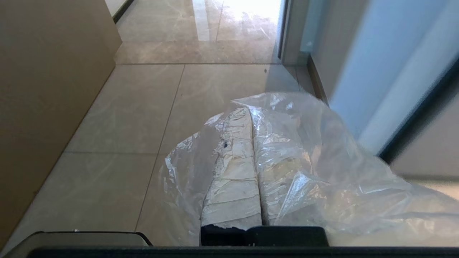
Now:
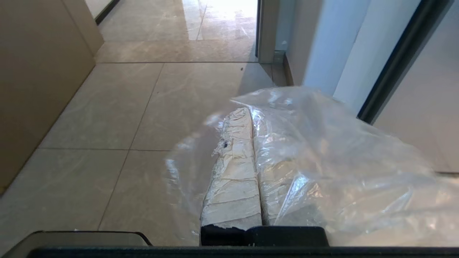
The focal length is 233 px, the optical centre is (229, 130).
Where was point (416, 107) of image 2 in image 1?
out of view
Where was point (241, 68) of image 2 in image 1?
[265, 70]
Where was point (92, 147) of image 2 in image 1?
[119, 151]
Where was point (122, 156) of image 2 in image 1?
[151, 160]
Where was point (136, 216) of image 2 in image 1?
[171, 224]
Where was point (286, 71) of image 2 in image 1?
[312, 73]
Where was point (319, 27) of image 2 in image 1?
[361, 29]
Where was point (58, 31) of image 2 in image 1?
[82, 32]
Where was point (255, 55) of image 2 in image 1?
[278, 56]
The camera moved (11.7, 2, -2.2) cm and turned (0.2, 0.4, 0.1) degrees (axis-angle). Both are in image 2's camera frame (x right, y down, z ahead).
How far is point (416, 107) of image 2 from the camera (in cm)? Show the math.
Match in image 1: out of view, so can't triangulate
Depth ≈ 60.7 cm
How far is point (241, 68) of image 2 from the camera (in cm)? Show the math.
Match in image 1: (265, 70)
Lens distortion: small
Without the rotation = (265, 70) rotated by (-0.2, -0.4, -0.1) degrees = (263, 71)
Shift in x = 263 − 241 = 22 px
Pixels from centre = 263 − 229 = 34 px
Depth = (focal length × move right − pixels from centre × move ahead) ÷ shift = (233 × 11.7 − 34 × (-2.2)) ÷ 22 = (2726.1 − (-74.8)) ÷ 22 = 2800.9 ÷ 22 = 127.3 cm
